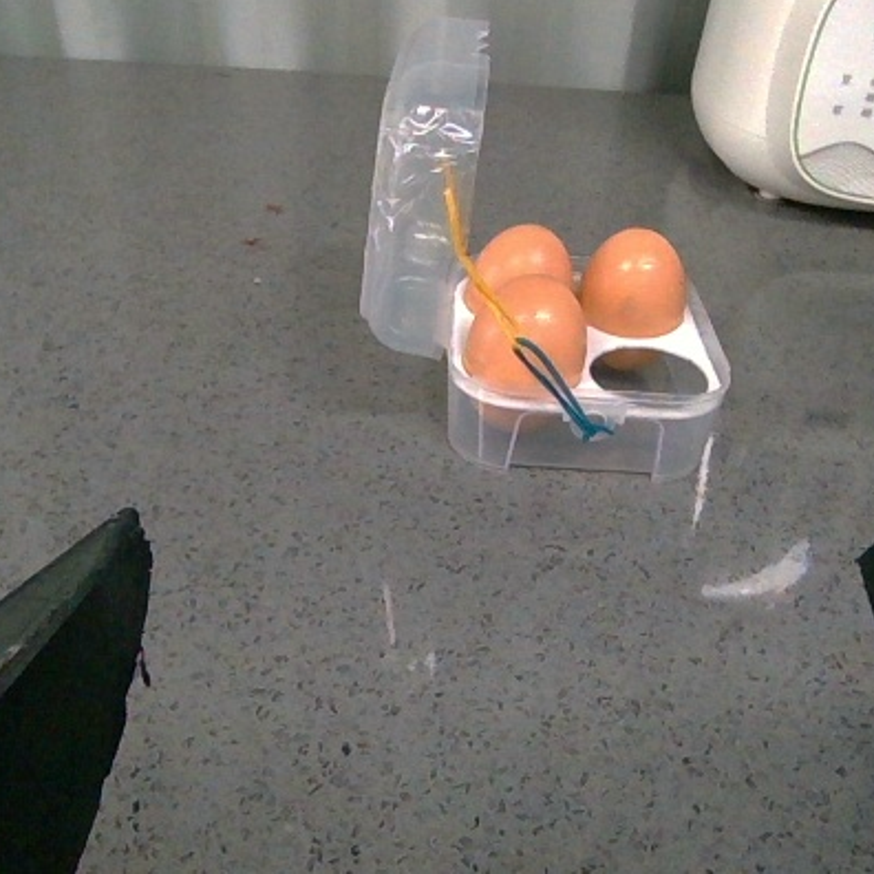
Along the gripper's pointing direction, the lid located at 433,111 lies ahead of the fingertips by 184 millimeters.
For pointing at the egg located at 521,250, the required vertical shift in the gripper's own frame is down.
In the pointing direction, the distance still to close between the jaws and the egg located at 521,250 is 239 millimeters.
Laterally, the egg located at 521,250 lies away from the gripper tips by 28 millimeters to the right.
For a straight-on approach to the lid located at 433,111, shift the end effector 7 millimeters to the left and 2 millimeters up.
